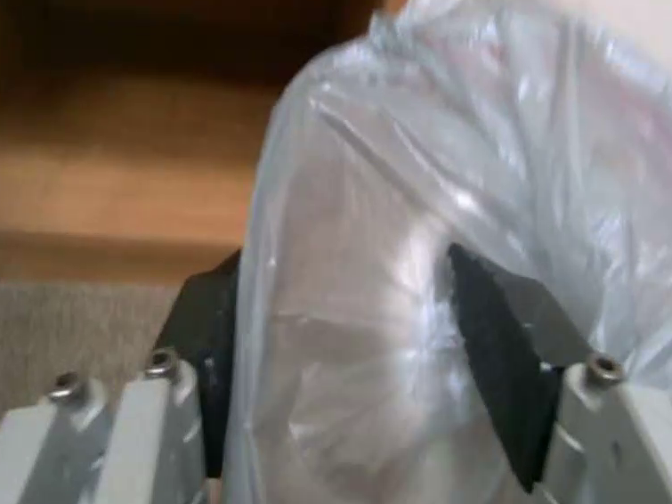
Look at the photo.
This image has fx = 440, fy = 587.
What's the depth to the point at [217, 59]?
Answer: 53.2 cm
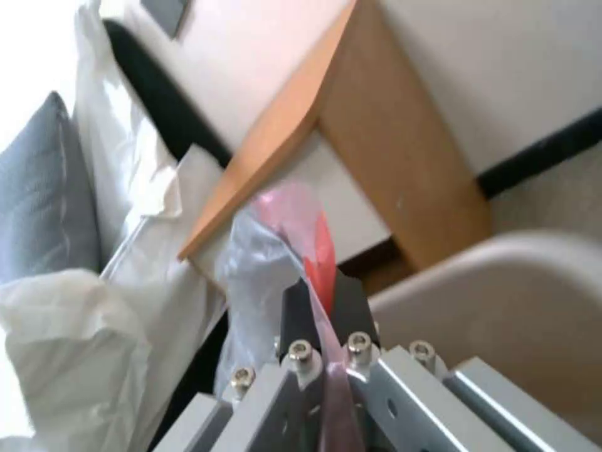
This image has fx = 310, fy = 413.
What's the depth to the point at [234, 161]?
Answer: 65.0 cm
